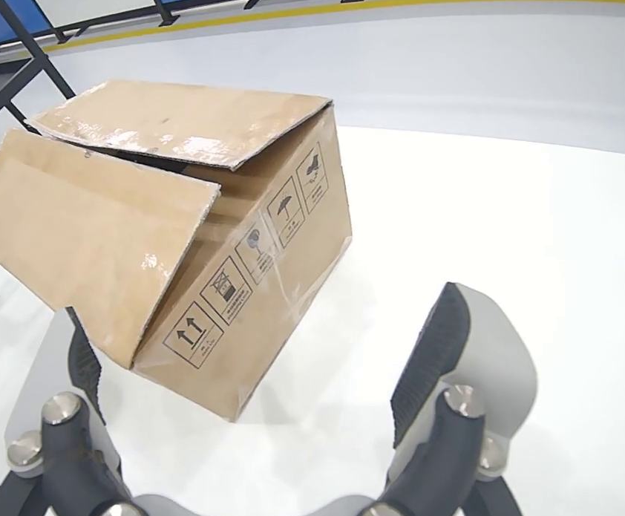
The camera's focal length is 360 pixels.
Comparing how far the point at (x=348, y=346) and the point at (x=67, y=496) are from the camera, the farther is the point at (x=348, y=346).
The point at (x=223, y=122) has a depth from the camera of 0.276 m.
Comparing the point at (x=392, y=215) with the point at (x=82, y=24), the nearer to the camera is the point at (x=392, y=215).
From the lens, the point at (x=463, y=214) is about 0.397 m away.
The estimated depth of the point at (x=609, y=112) from the camera is 1.345 m.
